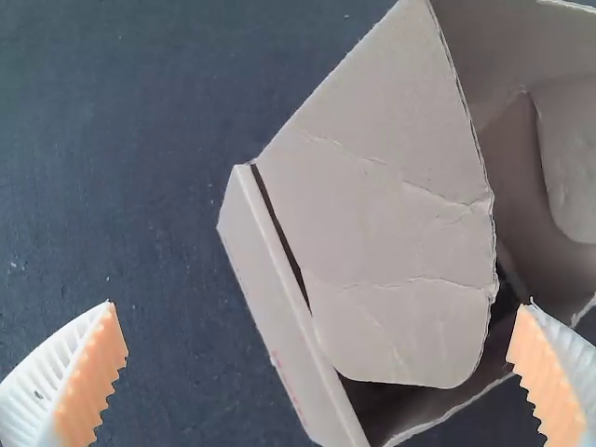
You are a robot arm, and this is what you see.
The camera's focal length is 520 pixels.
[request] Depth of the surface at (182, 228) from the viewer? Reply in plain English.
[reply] From the viewpoint of this photo, the surface at (182, 228) is 28 centimetres away.
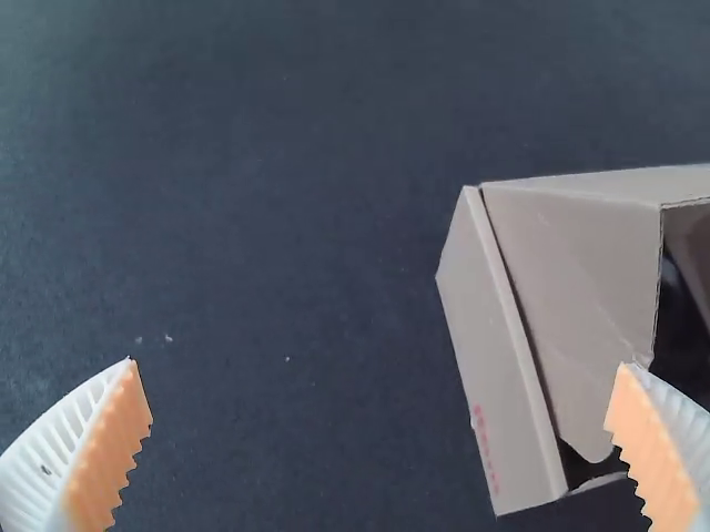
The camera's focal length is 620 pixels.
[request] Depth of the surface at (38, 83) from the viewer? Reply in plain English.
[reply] From the viewpoint of this photo, the surface at (38, 83) is 37 centimetres away.
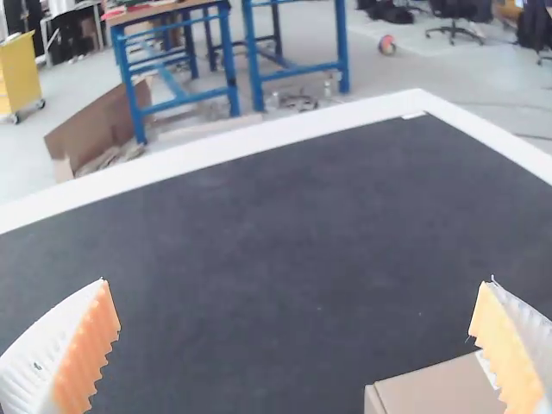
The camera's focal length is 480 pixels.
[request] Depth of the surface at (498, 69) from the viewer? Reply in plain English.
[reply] From the viewpoint of this photo, the surface at (498, 69) is 402 centimetres away.
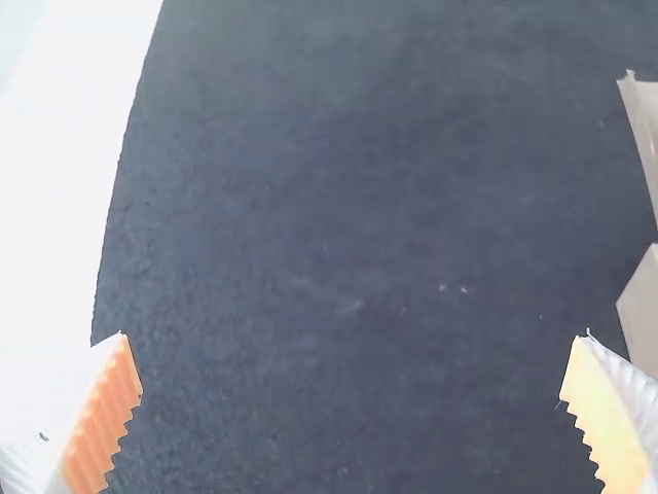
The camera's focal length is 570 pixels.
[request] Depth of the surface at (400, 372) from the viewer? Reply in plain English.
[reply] From the viewpoint of this photo, the surface at (400, 372) is 39 centimetres away.
